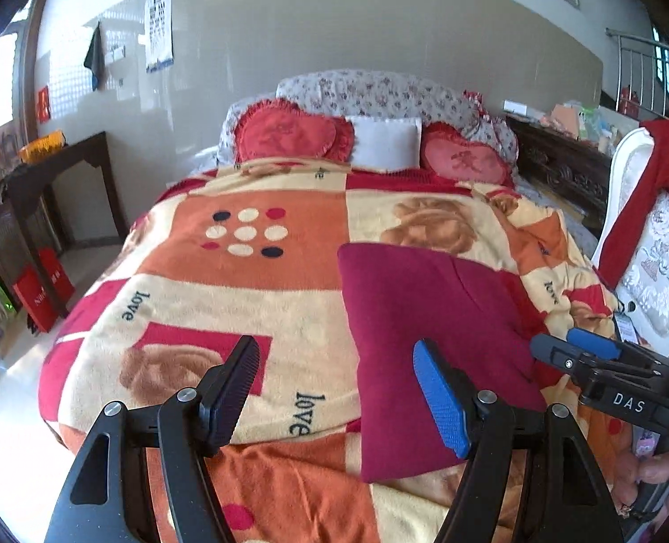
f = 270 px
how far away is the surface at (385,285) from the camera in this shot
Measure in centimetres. 29.2 centimetres.
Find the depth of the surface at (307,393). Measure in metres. 0.238 metres.
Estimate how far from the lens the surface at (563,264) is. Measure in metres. 0.402 metres.
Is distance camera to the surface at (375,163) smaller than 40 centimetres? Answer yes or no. No.
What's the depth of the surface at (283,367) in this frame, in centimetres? 26.0 centimetres.
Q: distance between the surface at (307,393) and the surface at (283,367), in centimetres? 3.8 centimetres.
